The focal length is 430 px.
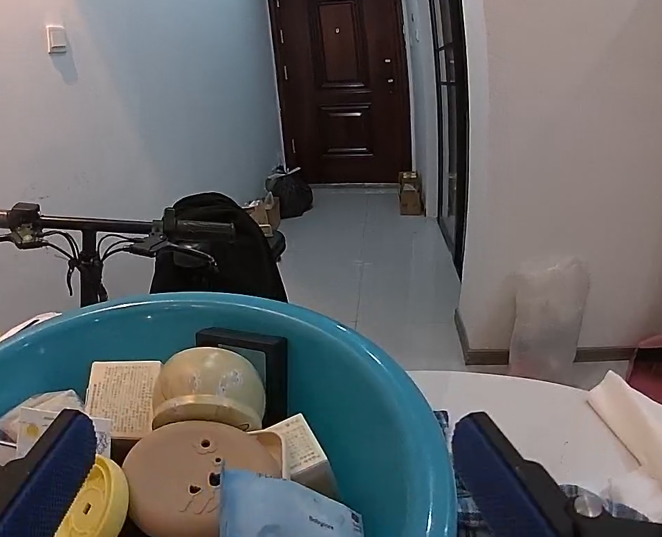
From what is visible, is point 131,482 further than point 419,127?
No

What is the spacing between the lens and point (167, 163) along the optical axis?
174.0cm

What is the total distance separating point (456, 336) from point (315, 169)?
8.447ft

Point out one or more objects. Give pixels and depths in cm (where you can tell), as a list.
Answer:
- pale blue wipes pack (286,528): 13.6 cm
- white tabletop (515,403): 34.1 cm
- blue basin (411,452): 18.2 cm
- folded cloth (646,438)

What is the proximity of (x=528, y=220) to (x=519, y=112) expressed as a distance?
13.55 inches

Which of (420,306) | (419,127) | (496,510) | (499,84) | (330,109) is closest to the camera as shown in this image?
(496,510)

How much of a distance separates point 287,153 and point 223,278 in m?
3.089

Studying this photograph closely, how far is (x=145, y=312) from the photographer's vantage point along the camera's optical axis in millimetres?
316

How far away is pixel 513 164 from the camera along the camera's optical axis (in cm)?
121.9

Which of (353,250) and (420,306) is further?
(353,250)

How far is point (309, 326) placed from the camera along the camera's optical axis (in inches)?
11.20

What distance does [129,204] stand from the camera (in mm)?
1441

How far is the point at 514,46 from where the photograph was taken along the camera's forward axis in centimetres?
107.2

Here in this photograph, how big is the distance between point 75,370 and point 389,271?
213.5cm

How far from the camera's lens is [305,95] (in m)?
3.676

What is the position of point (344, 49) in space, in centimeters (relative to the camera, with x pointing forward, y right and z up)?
(346.5, 17.2, 196.1)

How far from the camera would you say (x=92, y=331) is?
0.991ft

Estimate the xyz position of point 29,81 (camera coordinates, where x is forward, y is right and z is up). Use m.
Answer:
(0.876, -0.808, 0.543)
